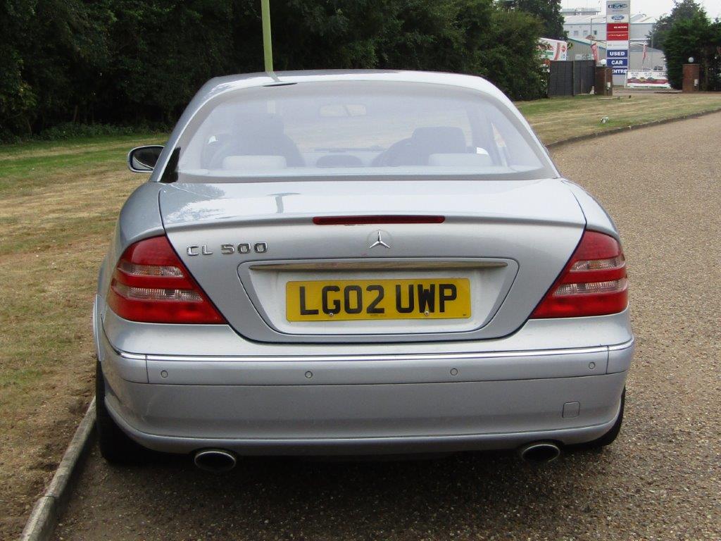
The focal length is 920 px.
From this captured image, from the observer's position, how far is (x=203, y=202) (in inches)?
118

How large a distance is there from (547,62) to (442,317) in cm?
5981

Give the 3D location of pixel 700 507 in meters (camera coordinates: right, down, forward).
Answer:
(1.19, 0.83, 3.22)

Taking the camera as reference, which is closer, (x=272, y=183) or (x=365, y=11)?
(x=272, y=183)

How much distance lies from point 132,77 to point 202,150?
94.7 ft

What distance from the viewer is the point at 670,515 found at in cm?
318

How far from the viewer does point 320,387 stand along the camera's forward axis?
8.91 ft

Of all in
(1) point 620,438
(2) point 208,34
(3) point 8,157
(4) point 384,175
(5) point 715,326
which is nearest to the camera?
(4) point 384,175

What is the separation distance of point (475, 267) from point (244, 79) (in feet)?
6.19

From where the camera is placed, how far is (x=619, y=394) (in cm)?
296

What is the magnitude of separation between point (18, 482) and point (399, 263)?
176 cm

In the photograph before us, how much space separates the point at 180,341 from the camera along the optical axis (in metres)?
2.78

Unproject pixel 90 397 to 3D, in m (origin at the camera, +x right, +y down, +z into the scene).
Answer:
(-1.27, 0.60, 4.33)

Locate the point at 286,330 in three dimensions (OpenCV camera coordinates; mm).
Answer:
(-224, 180, 2768)

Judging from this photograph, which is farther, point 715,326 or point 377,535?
point 715,326

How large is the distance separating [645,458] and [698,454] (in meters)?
0.24

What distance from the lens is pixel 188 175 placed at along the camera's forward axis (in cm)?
344

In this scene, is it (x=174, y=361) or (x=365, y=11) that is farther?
(x=365, y=11)

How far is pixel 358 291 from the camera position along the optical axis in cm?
277

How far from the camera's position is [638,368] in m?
4.81

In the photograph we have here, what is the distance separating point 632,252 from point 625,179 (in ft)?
21.0

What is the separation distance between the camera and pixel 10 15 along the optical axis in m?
23.7

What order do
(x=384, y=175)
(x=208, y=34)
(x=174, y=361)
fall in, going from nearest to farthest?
1. (x=174, y=361)
2. (x=384, y=175)
3. (x=208, y=34)
